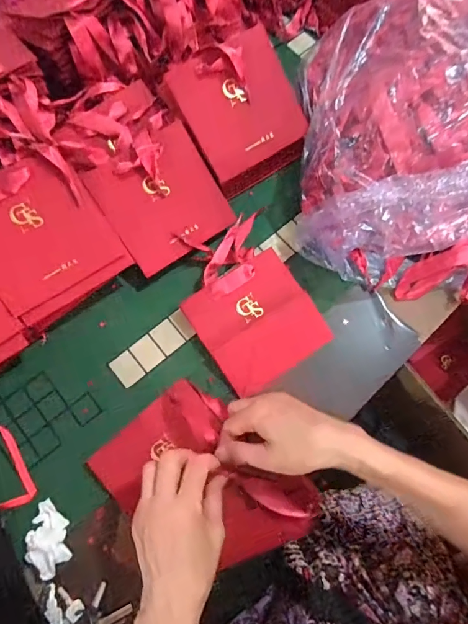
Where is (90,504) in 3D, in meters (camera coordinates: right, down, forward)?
(-0.160, 0.215, 0.427)

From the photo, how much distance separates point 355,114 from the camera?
44.7 centimetres

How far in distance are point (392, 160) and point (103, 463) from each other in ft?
1.543

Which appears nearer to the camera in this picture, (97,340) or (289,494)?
(289,494)

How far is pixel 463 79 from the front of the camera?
1.340 feet

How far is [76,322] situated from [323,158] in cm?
35.5

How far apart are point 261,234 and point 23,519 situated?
0.435 m

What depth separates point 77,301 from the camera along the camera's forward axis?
0.459 m

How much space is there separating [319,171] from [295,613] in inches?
18.75

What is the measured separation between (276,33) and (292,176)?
0.265 m

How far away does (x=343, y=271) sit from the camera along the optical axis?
1.622 feet

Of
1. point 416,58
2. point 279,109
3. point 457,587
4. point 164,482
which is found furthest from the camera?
point 279,109

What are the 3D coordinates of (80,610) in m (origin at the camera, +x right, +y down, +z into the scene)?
(-0.160, 0.310, 0.398)

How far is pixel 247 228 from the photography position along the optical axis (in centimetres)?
50.1

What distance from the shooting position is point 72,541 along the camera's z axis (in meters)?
0.416

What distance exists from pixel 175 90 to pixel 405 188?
0.292 meters

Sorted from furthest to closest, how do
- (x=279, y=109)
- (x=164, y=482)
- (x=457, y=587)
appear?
(x=279, y=109) > (x=457, y=587) > (x=164, y=482)

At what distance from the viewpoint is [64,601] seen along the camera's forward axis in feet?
1.308

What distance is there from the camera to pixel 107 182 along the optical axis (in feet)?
1.505

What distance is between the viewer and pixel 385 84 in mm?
424

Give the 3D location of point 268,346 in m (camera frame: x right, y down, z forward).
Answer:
(0.042, 0.042, 0.470)

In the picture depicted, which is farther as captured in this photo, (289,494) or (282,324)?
(282,324)
